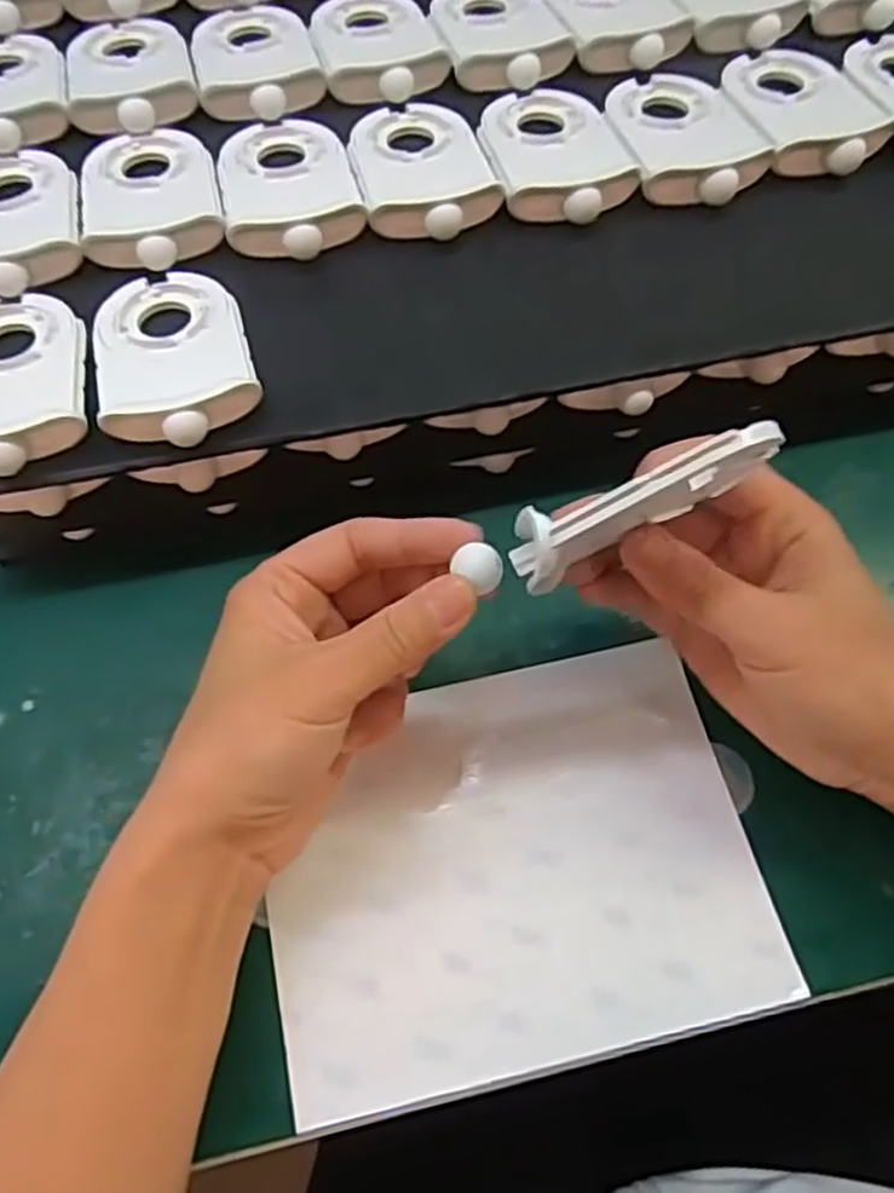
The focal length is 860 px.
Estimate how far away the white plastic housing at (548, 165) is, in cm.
38.1
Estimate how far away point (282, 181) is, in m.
0.37
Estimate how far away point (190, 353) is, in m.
0.32
